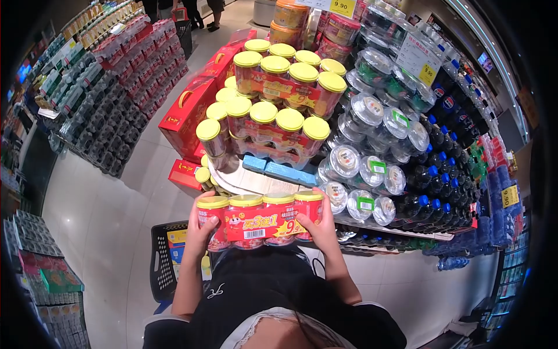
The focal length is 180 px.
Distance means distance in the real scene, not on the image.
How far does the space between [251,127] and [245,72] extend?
0.139m

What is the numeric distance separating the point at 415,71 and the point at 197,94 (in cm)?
83.1

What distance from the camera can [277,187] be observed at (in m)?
0.609

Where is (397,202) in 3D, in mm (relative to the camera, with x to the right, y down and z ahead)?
(404, 94, 460)

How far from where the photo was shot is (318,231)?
1.090 ft

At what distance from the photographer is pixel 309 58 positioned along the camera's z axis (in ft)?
1.214

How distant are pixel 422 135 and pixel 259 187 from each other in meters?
0.542

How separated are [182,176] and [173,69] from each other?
1.673 metres

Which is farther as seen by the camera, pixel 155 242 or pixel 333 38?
pixel 155 242

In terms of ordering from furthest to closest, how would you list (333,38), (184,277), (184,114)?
(184,114)
(333,38)
(184,277)

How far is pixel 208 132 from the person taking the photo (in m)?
0.434

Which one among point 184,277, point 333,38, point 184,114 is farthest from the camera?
point 184,114

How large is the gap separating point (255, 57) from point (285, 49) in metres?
0.081

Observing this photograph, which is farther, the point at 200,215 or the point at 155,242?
the point at 155,242

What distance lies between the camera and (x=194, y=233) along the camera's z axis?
30.7 centimetres

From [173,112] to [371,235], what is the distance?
1072 mm

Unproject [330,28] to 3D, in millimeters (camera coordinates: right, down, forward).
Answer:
(146, -352, 311)

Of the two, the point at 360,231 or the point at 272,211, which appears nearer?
the point at 272,211

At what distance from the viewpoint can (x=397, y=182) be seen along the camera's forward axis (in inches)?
16.72

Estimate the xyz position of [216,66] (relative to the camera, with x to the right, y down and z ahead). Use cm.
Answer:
(-28.6, -55.8, 78.8)

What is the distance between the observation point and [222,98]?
48.6 cm

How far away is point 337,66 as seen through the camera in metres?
0.357

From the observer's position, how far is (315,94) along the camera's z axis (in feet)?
1.187
